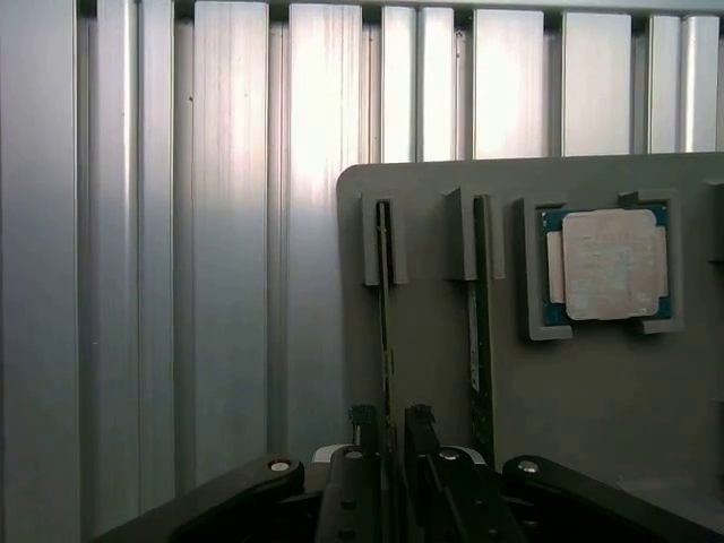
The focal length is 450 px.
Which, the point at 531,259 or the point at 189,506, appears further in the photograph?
the point at 531,259

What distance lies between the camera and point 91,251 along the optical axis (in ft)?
0.613

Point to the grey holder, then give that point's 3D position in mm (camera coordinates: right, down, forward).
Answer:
[431, 372], at (29, 40, 185)

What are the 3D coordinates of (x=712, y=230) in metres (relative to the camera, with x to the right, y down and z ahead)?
(0.152, -0.020, 0.190)

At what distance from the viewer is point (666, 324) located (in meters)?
0.179

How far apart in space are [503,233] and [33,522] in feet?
0.759

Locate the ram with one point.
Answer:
[387, 306]

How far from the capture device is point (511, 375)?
18.6 cm

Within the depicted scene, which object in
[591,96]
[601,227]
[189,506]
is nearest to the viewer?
[189,506]

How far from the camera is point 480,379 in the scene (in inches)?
6.80

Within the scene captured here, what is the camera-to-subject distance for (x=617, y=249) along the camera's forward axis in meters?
0.175

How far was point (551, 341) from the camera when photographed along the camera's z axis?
18.7 centimetres

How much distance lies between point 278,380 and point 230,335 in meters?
0.028

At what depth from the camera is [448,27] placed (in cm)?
19.3

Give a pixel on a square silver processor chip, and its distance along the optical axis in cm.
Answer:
[609,261], 17.5 cm

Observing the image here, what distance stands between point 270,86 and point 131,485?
18.2 centimetres

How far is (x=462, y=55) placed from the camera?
0.195m

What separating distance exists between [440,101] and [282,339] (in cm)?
12.4

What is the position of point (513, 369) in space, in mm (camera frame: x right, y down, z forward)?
(64, 39, 186)
